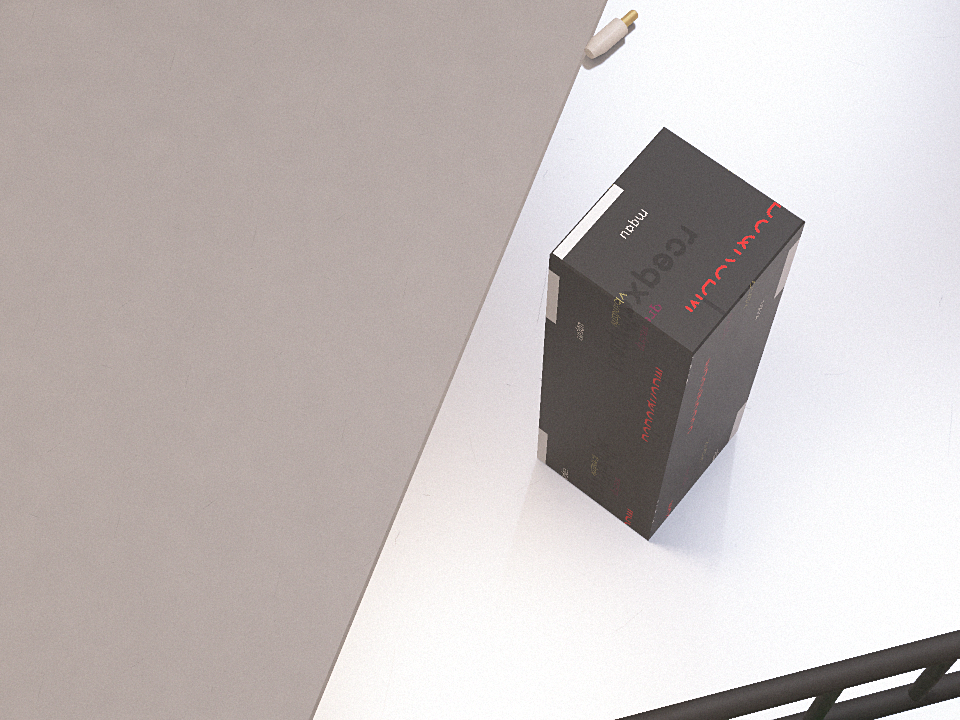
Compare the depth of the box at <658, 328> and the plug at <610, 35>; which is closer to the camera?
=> The box
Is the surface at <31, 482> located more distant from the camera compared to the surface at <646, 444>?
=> Yes
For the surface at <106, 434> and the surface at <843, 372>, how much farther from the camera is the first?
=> 85.7 cm
